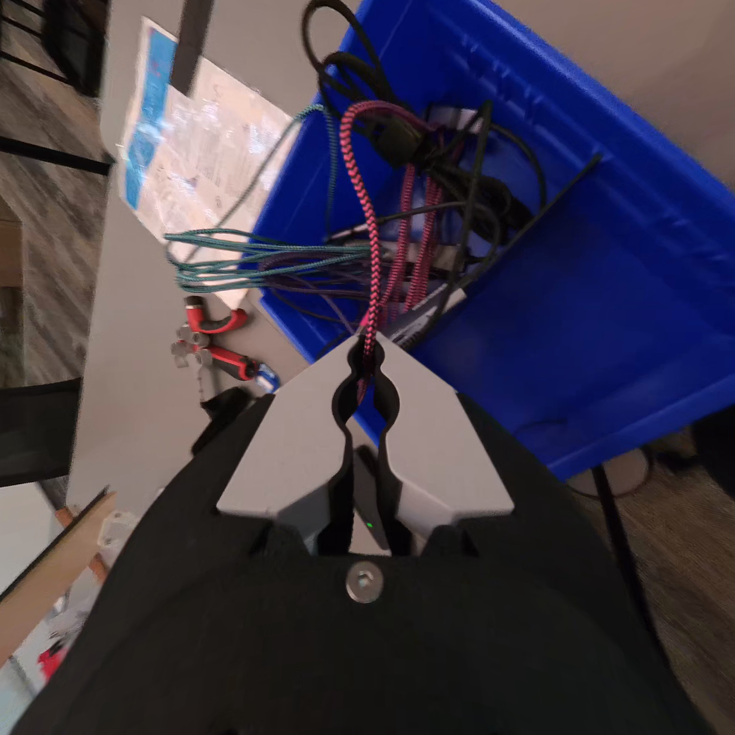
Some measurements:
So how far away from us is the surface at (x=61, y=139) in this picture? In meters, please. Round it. The surface at (x=61, y=139) sits about 1.76 m away.
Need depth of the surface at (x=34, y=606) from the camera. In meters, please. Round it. 0.55 m.
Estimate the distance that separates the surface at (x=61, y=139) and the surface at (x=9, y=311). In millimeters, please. They're about 1761 mm apart.
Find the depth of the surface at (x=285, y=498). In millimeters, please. Around 65 mm.
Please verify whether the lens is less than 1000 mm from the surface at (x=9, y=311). nope
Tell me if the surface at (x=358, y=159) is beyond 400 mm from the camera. nope
